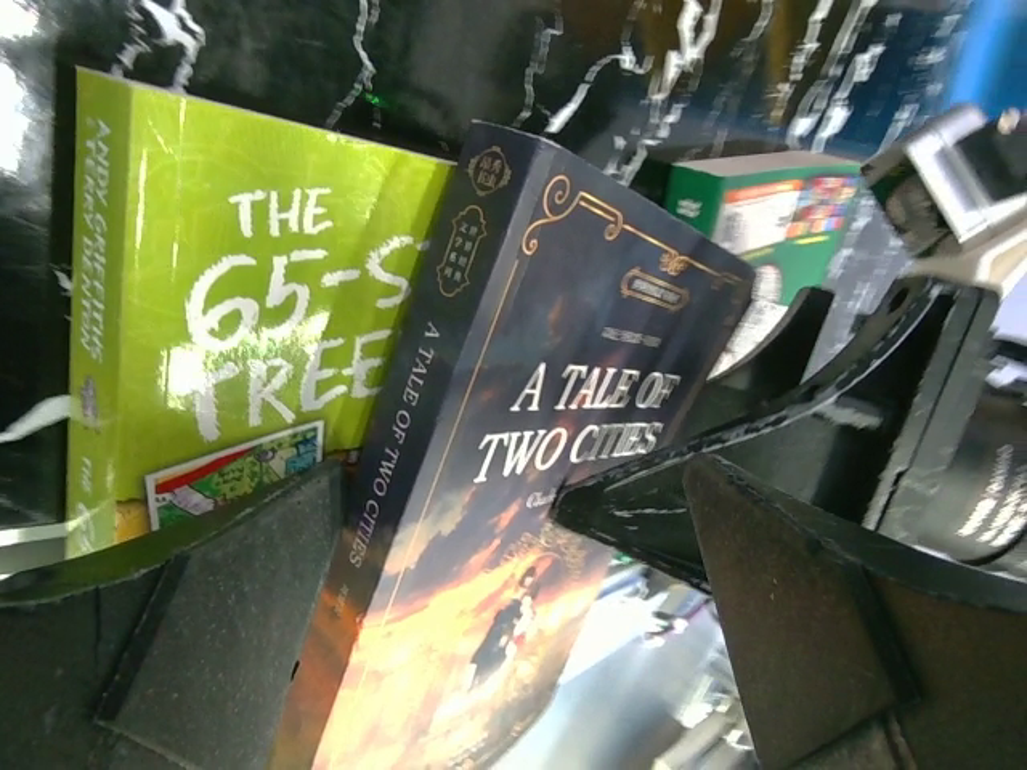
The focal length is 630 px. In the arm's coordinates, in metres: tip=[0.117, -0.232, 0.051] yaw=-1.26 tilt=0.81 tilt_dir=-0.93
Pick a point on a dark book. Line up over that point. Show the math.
Dark book: pixel (572, 316)
Going straight down, the gripper lands at: (496, 464)
Error right in the image ≈ 0.029 m
Error up in the image ≈ 0.028 m
Image right, in the arm's axes = (cos(yaw), sin(yaw)) = (cos(-1.26), sin(-1.26)) = (0.306, -0.952)
Image up, in the arm's axes = (-sin(yaw), cos(yaw)) = (0.952, 0.306)
Move = error right × image right + error up × image up = 0.029 × (0.306, -0.952) + 0.028 × (0.952, 0.306) = (0.036, -0.019) m
Target = tip + move = (0.117, -0.232) + (0.036, -0.019) = (0.153, -0.251) m
Distance to move = √(0.036² + (-0.019)²) = 0.041 m
Lined up already (within 0.02 m)? 0.041 ≥ 0.02, so no
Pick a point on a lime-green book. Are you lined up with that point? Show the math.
Lime-green book: pixel (251, 244)
Going straight down, the gripper lands at: (496, 464)
Error right in the image ≈ -0.037 m
Error up in the image ≈ 0.061 m
Image right, in the arm's axes = (cos(yaw), sin(yaw)) = (cos(-1.26), sin(-1.26)) = (0.306, -0.952)
Image up, in the arm's axes = (-sin(yaw), cos(yaw)) = (0.952, 0.306)
Move = error right × image right + error up × image up = -0.037 × (0.306, -0.952) + 0.061 × (0.952, 0.306) = (0.047, 0.054) m
Target = tip + move = (0.117, -0.232) + (0.047, 0.054) = (0.164, -0.178) m
Distance to move = √(0.047² + 0.054²) = 0.072 m
Lined up (within 0.02 m)? 0.072 ≥ 0.02, so no
